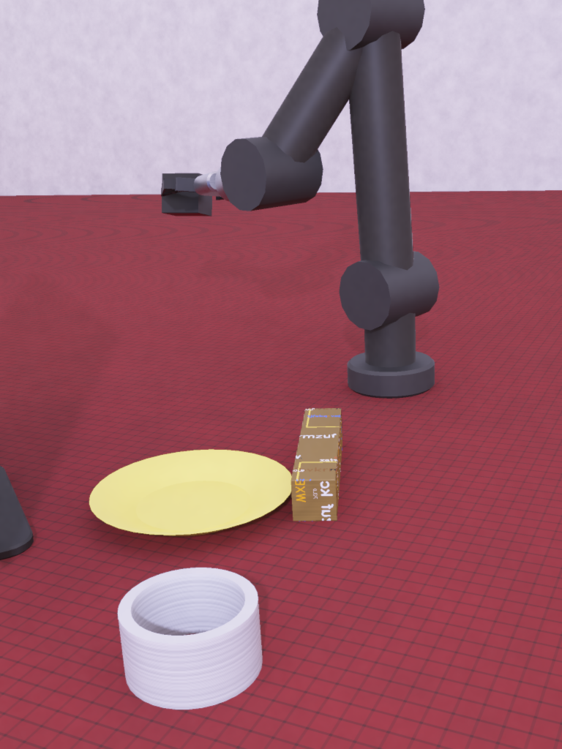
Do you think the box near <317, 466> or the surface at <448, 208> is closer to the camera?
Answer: the box near <317, 466>
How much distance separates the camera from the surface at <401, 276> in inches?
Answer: 42.6 inches
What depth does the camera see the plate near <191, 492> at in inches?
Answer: 33.9 inches
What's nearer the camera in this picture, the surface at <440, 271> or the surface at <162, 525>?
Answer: the surface at <162, 525>
